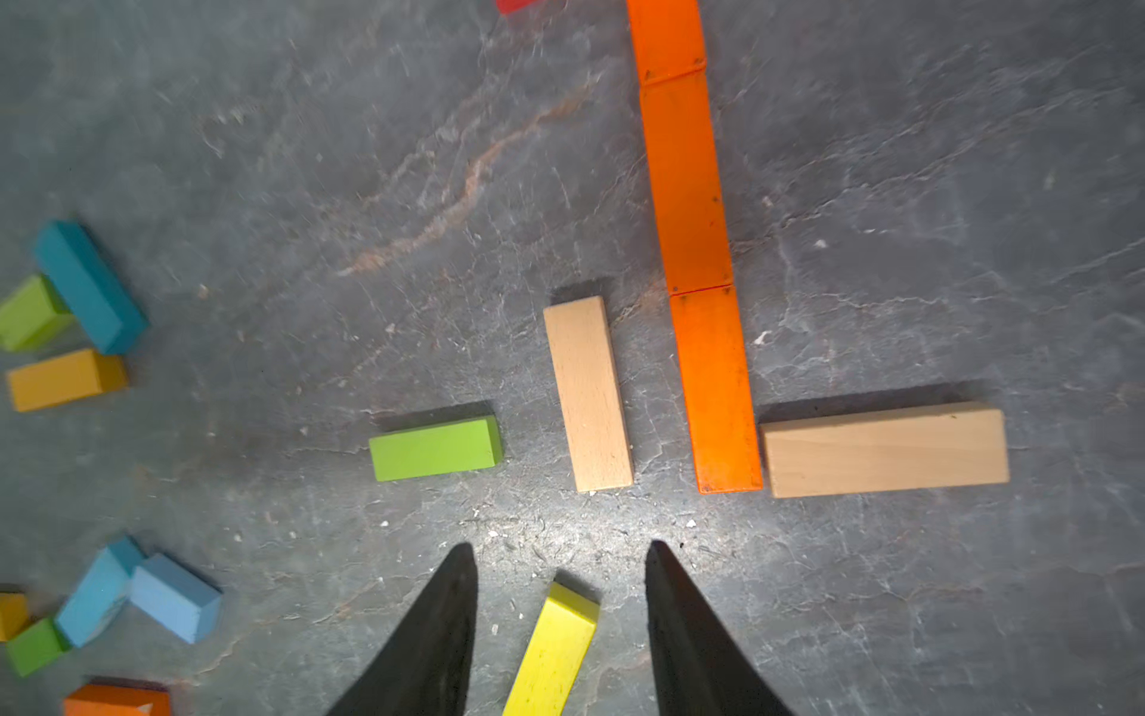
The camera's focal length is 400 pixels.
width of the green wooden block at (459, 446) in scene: 2.5 centimetres
